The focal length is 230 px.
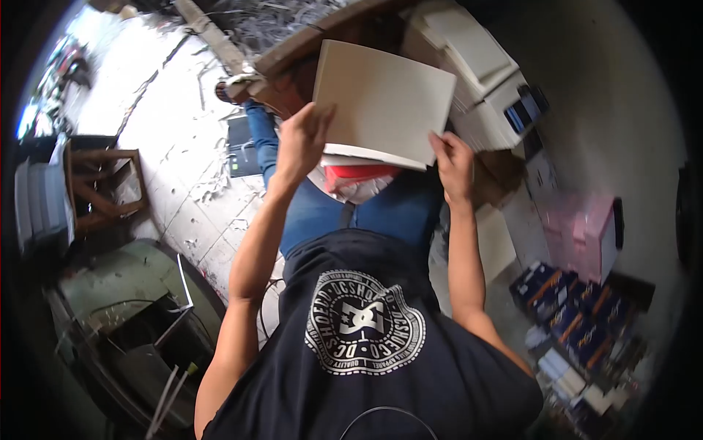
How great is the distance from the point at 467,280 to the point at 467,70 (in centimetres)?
51.3

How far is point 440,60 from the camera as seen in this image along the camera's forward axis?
19.24 inches

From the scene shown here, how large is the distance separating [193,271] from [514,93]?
175.2 cm

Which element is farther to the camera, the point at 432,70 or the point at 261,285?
the point at 261,285

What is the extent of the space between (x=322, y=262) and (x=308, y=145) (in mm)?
242

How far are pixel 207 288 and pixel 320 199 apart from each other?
1020 millimetres

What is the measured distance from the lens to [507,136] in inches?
19.41

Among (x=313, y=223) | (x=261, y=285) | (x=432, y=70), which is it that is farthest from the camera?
(x=313, y=223)

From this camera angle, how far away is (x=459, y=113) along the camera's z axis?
656mm

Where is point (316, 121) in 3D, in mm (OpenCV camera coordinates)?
(-50, -142, 305)

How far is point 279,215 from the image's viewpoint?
0.322 m

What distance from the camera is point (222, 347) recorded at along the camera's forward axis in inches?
9.36

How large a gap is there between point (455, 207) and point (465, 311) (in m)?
0.202

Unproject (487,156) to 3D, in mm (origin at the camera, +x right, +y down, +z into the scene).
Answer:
(758, -349, 1050)

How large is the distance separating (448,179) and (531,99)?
0.475 m

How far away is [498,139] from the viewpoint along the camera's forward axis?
0.538 m

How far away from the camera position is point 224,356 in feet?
0.727

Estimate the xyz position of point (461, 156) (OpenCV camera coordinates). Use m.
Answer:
(0.179, -0.102, 0.324)

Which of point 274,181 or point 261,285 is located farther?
point 261,285

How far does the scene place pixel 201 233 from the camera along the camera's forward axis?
3.700 feet

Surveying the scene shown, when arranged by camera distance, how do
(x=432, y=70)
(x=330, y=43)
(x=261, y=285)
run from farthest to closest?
(x=261, y=285)
(x=432, y=70)
(x=330, y=43)

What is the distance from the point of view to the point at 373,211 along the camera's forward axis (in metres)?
0.514

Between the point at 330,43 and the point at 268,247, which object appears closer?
the point at 330,43
